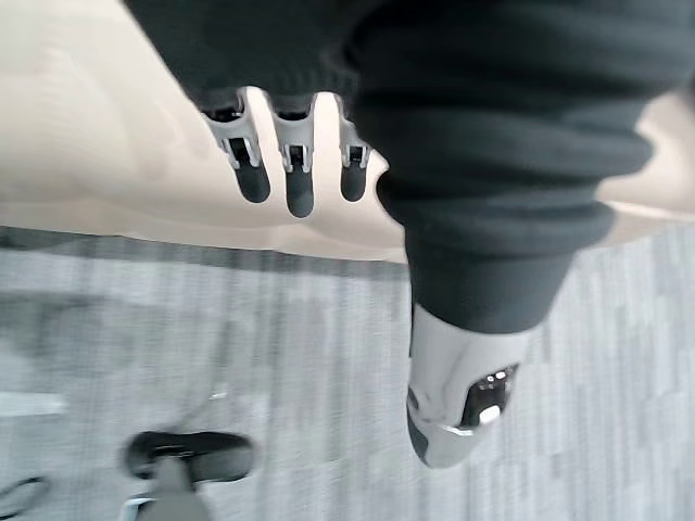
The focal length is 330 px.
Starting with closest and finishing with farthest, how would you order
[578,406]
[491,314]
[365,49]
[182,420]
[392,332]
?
[365,49]
[491,314]
[182,420]
[392,332]
[578,406]

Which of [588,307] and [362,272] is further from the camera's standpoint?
[588,307]

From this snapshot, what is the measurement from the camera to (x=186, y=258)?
0.55 m

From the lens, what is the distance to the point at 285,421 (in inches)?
22.91

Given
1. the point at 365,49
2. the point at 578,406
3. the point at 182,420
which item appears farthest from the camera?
the point at 578,406

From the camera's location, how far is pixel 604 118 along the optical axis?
0.05 metres

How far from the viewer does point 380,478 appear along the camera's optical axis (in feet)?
2.12

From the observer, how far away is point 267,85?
73mm

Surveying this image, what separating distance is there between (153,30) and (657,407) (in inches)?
62.50

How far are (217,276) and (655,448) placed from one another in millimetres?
1472

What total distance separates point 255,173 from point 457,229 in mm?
110

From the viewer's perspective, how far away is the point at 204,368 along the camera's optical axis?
540 millimetres

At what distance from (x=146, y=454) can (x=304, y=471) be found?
25.7cm

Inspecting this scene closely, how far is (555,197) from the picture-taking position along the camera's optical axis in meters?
0.06

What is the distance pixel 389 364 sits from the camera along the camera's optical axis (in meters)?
0.67

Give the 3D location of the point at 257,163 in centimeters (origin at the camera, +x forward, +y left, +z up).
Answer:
(14.3, 4.3, 4.6)

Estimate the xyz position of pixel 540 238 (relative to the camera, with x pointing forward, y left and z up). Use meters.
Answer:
(0.065, -0.036, 0.006)

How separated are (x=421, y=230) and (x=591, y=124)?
0.104ft

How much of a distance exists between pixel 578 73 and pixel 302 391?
2.049 ft

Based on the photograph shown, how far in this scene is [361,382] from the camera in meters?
0.65

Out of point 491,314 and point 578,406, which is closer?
point 491,314

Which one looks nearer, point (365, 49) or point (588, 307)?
point (365, 49)

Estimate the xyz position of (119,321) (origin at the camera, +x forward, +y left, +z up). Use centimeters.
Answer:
(50.4, 36.2, -8.0)
